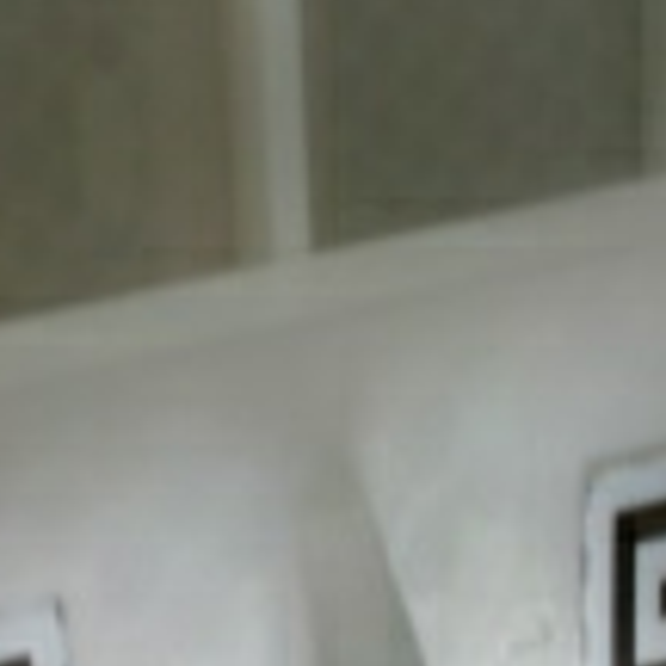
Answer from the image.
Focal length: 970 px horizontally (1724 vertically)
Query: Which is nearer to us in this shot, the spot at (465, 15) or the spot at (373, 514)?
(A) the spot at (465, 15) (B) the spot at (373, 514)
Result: B
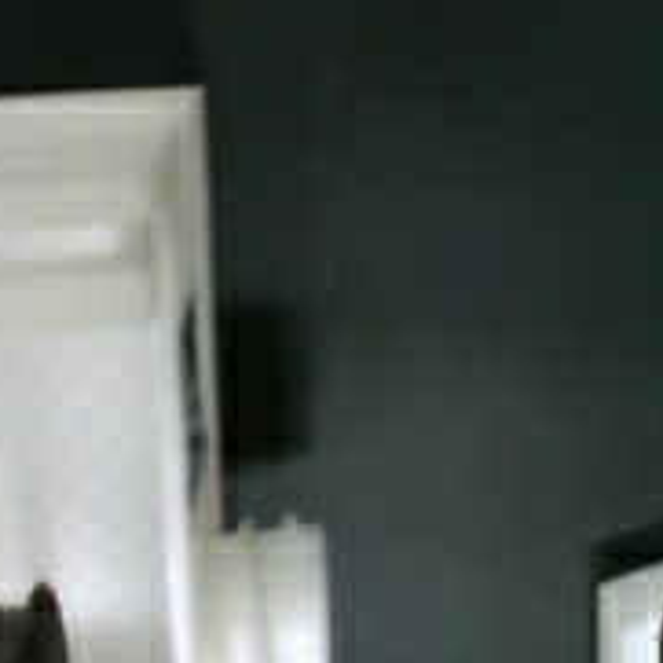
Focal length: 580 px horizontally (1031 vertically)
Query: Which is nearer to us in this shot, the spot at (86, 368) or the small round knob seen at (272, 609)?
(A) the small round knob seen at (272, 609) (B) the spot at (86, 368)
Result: A
